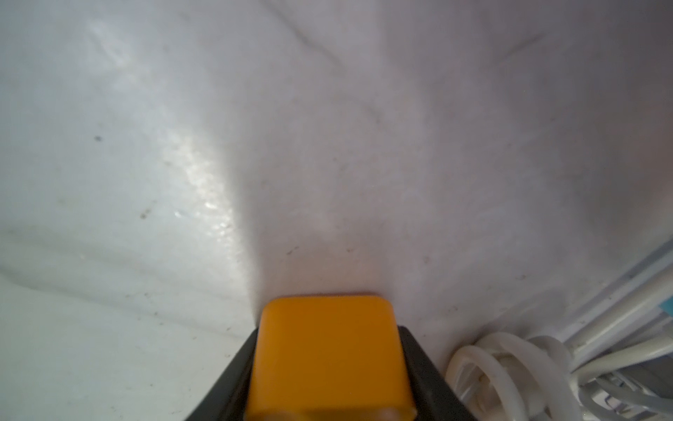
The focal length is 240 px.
[request] Give the depth of the spot at pixel column 134, row 216 relative to the camera.
a: 6.1 cm b: 10.8 cm c: 3.5 cm
[reply] a
[request] Tell me how far into the scene the spot at pixel column 259, row 250 sits, measured from the camera.
a: 7.2 cm b: 11.2 cm
[reply] a
[request] depth of the spot at pixel column 382, row 365
a: 14.0 cm b: 7.0 cm
[reply] b
[request] quick q: the spot at pixel column 119, row 380 under 4.7 cm from the cam?
a: Yes b: No
[reply] b
[request] How far is the spot at pixel column 259, row 250 located from the spot at pixel column 205, row 212, in centimeters?
[reply] 1.9 cm
[request] What depth would a depth sensor at the camera report for the spot at pixel column 234, row 196?
a: 2.9 cm b: 1.4 cm c: 6.1 cm
[reply] c
[request] does the camera sit more than 7 cm from the spot at pixel column 607, row 319
a: Yes b: No
[reply] a
[request] Is the gap between the camera and the spot at pixel column 205, row 212 smaller than 3 cm?
a: No b: Yes
[reply] a
